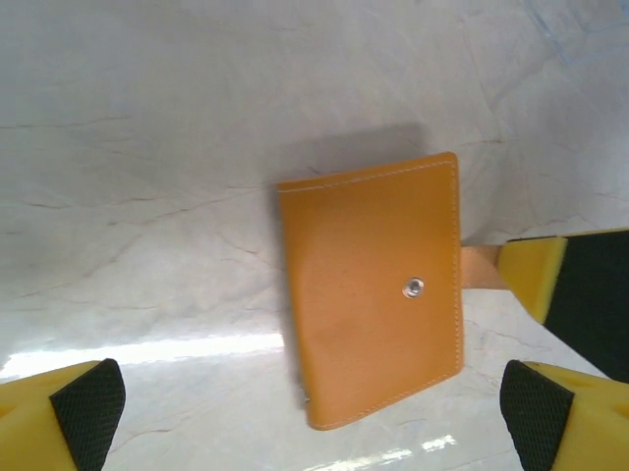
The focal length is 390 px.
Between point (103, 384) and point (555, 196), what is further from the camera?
point (555, 196)

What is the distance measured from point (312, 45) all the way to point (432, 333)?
128mm

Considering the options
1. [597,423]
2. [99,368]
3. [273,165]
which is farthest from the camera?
[273,165]

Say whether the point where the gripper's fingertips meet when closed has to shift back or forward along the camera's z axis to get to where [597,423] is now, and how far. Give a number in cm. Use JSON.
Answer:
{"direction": "back", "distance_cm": 2.9}

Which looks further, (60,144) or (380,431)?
(380,431)

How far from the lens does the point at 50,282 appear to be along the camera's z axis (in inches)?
4.72

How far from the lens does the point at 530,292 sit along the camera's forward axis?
15.1 cm

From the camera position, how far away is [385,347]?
162 millimetres

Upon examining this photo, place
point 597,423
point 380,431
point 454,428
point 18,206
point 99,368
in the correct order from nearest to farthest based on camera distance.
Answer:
point 597,423
point 99,368
point 18,206
point 380,431
point 454,428

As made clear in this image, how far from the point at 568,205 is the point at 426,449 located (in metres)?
0.159

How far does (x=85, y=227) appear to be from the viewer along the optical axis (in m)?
0.121

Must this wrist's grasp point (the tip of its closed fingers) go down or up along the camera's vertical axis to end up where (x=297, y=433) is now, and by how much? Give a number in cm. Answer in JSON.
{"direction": "down", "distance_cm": 5.3}

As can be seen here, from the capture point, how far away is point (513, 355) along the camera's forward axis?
22.5cm

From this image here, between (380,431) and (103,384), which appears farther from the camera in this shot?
(380,431)

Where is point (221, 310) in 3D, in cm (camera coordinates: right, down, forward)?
(-3.3, 2.8, 14.5)

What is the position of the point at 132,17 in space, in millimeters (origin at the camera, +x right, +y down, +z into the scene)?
(-53, -66, 115)

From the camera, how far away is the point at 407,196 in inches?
5.89

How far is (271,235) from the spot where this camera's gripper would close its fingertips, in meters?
0.067

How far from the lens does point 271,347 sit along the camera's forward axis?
15.7cm

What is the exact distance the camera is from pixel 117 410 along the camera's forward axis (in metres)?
0.091

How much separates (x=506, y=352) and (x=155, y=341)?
0.629 feet

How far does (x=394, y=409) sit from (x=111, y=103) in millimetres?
182

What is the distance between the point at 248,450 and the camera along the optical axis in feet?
0.534

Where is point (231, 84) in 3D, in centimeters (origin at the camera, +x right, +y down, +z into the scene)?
(-2.6, -5.1, 13.0)

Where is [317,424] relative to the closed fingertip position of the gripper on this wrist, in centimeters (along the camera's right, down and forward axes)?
(0.3, 4.3, 6.6)

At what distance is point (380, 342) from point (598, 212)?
0.172 meters
